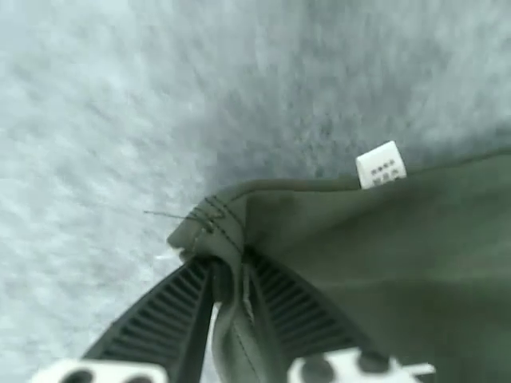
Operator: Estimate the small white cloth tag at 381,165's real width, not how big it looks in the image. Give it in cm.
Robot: The small white cloth tag at 381,165: about 1.7 cm.
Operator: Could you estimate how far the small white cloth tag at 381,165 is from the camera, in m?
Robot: Its depth is about 0.138 m.
